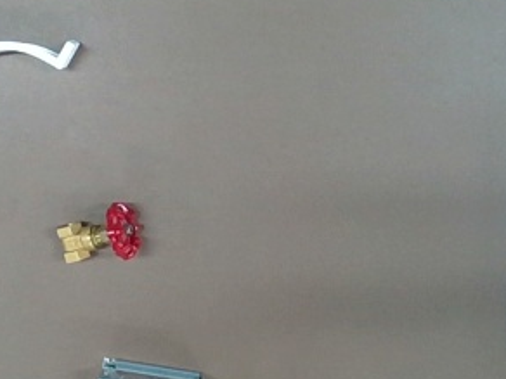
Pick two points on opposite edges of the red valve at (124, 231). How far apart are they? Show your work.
True span ≈ 4.9 cm
Endpoints: (124, 203), (124, 258)
Span in pixels = 258 − 203 = 55 px
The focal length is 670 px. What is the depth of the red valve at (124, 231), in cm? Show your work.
Depth = focal length × true span ÷ span in pixels = 670 × 4.9 ÷ 55 = 59.7 cm
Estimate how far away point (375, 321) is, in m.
0.64
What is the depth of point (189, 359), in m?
0.65
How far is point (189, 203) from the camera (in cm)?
62.7
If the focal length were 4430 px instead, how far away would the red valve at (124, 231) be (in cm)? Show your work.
Depth = focal length × true span ÷ span in pixels = 4430 × 4.9 ÷ 55 = 394.7 cm
